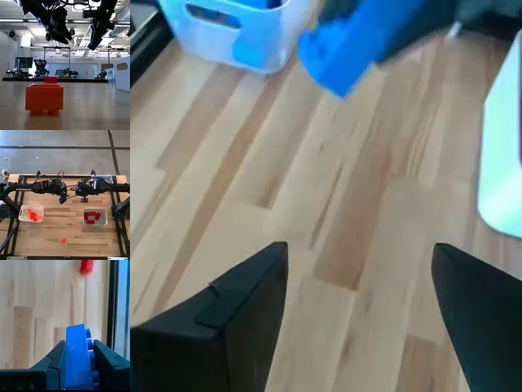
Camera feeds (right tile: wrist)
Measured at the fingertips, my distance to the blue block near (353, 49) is 128 millimeters.
